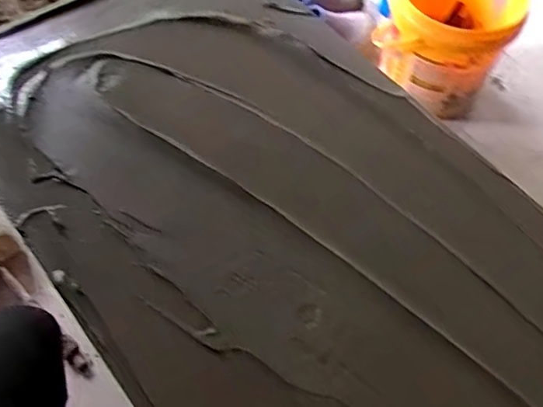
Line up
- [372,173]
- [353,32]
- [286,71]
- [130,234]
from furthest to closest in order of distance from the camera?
[353,32]
[286,71]
[372,173]
[130,234]

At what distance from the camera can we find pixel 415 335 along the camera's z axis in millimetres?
641

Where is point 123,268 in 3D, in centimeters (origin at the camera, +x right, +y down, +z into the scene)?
(-15.0, 6.6, 60.5)

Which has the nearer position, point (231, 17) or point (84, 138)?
point (84, 138)

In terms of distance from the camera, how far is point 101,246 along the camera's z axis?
2.030 ft

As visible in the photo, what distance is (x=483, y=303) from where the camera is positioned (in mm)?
669

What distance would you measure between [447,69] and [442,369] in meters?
0.62

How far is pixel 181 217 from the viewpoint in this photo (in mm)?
639

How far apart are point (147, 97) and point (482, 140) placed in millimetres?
735

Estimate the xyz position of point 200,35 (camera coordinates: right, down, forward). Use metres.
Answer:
(-0.099, -0.232, 0.822)

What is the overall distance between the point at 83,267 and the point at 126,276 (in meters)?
0.05

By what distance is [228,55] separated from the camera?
83.6cm

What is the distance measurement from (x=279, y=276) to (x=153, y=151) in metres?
0.21

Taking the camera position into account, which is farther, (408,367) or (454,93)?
(454,93)

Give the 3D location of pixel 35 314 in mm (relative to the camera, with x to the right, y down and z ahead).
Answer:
(-290, 137, 733)

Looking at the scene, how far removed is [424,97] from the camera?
1142 mm

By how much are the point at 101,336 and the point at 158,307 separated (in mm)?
60

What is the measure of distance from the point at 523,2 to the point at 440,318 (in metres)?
0.66

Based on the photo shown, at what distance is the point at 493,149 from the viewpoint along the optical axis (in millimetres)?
1188

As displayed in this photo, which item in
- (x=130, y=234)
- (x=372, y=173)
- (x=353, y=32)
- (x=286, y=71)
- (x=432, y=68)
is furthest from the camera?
(x=353, y=32)

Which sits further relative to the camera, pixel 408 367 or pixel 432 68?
pixel 432 68

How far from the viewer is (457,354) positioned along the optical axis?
2.142 ft

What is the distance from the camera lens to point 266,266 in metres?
0.62
